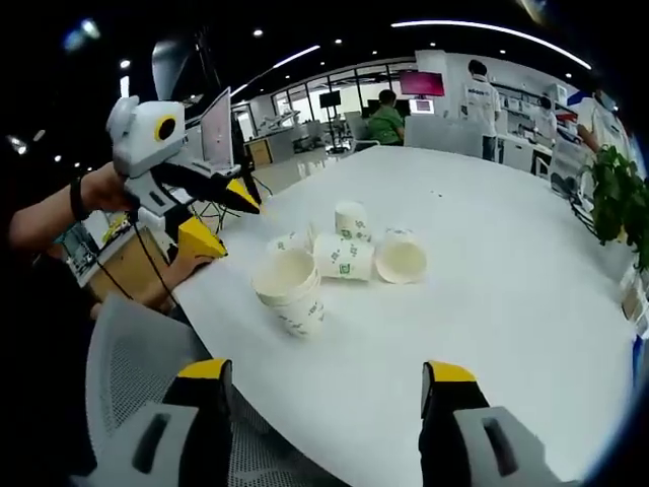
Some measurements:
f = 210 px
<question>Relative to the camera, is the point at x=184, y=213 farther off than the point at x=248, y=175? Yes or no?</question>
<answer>no</answer>
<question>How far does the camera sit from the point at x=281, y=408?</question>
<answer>about 19.6cm</answer>
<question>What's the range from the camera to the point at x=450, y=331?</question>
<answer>about 22.7cm</answer>
